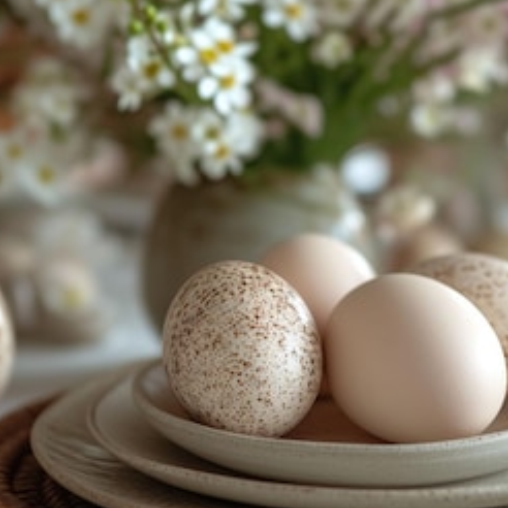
1. Depth of the small white vase located at (242, 224) from the viewer?
(a) 170.2 cm
(b) 108.1 cm
(b)
2. The small white bowl closer than 100 cm to the lens?
(a) Yes
(b) No
(a)
3. Is the camera more than 80 cm away from point (432, 44)?
(a) No
(b) Yes
(b)
4. Please compute the straight-line distance between the small white bowl located at (387, 459) and the small white vase located at (242, 224).
(a) 125.3 cm
(b) 63.0 cm
(c) 31.7 cm
(d) 249.3 cm
(c)
5. what depth is point (296, 199) at
(a) 109.8 cm
(b) 67.6 cm
(a)
6. need distance point (224, 137) to point (286, 360)
(a) 23.6 cm
(b) 50.2 cm
(a)
7. How far away does point (286, 360) sit from the point where this was shot?
(a) 166.3 cm
(b) 81.9 cm
(c) 337.5 cm
(d) 685.0 cm
(b)
8. From where this photo was taken, how far away is point (224, 137)?
(a) 149.1 cm
(b) 103.2 cm
(b)
